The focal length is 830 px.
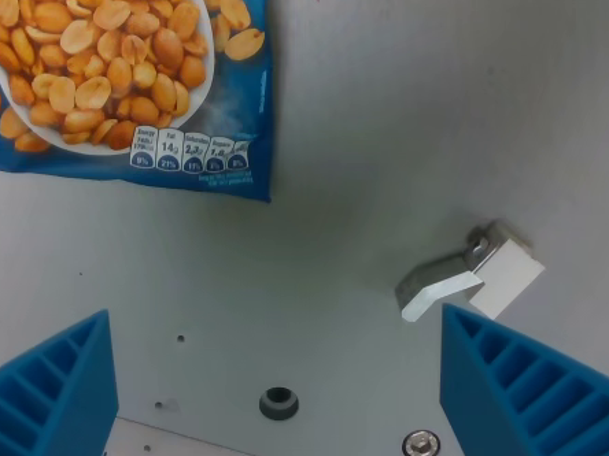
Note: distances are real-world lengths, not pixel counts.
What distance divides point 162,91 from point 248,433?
17.3 centimetres

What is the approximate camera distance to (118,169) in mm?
322

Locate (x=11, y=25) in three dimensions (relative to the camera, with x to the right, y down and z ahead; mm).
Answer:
(-105, -73, 301)

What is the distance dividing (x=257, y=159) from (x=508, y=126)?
0.10 meters

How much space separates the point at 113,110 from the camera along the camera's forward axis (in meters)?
0.31

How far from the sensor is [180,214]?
35.0cm

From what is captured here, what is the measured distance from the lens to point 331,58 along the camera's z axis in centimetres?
32.9

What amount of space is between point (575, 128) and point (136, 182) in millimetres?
176

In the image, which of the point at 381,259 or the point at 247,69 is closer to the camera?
the point at 247,69

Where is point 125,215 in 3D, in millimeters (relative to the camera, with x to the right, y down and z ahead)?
(-76, -5, 350)

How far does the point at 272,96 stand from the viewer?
0.32 m

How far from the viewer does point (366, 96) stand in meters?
0.34

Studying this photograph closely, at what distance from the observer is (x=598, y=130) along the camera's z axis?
34.5cm

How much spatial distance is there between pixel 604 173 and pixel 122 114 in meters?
0.20

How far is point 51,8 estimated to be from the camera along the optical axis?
0.972ft

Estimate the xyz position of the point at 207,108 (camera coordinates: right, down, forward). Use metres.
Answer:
(-0.036, -0.045, 0.315)

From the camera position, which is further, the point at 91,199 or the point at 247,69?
the point at 91,199

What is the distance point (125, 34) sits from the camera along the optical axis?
0.30 m

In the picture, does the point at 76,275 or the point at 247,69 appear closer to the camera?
the point at 247,69

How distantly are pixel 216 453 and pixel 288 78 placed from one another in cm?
18.5

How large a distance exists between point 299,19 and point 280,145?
49 millimetres
